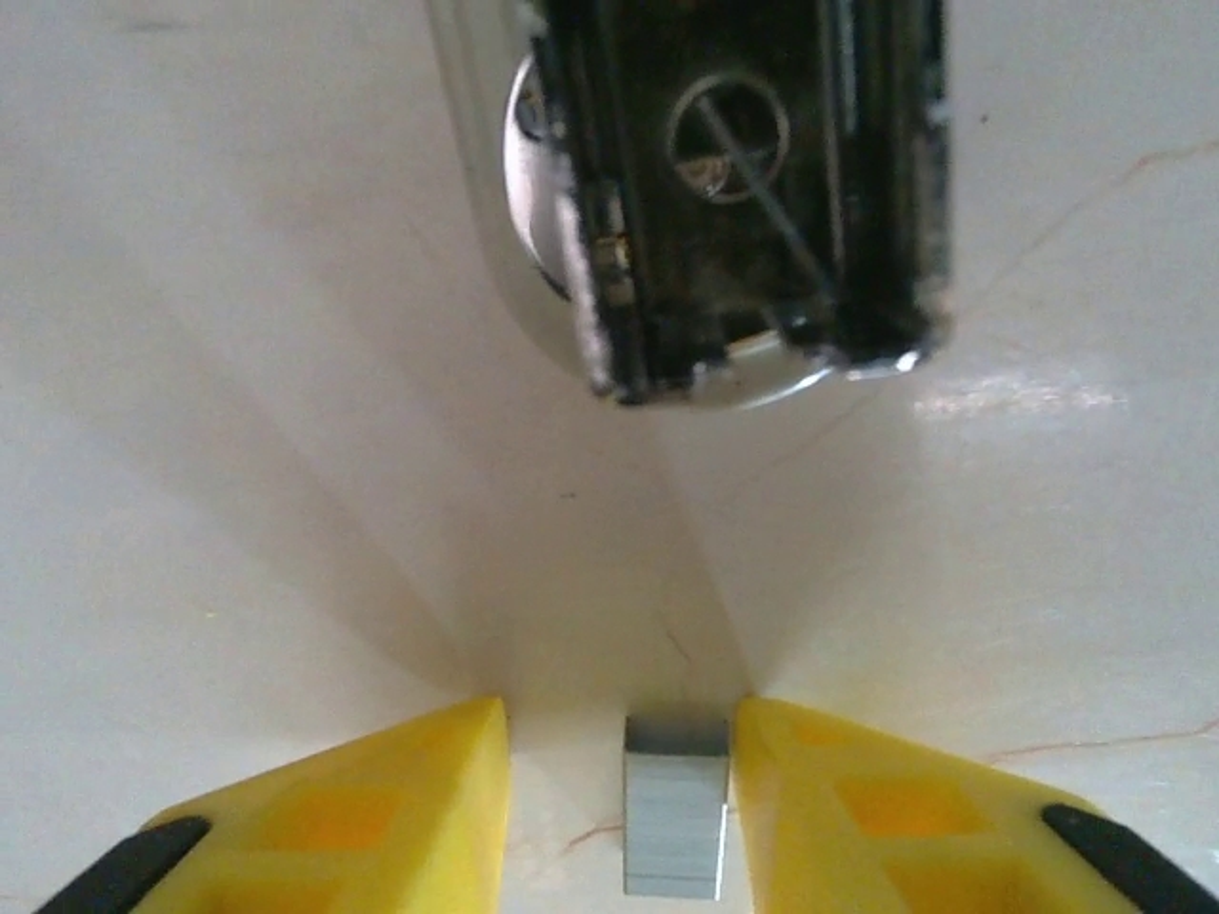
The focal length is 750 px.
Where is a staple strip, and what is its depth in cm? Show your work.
Location: (677, 829)
Opposite edges: (623, 803), (726, 806)
Apparent size = √((726 − 623)² + (806 − 803)²) = 103 px
Actual size ≈ 1.3 cm
Distance = focal length × actual size / apparent size = 750 × 1.3 / 103 = 9.5 cm
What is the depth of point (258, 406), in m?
0.075
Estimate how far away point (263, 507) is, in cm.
8.1
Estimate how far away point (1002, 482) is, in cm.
7.4
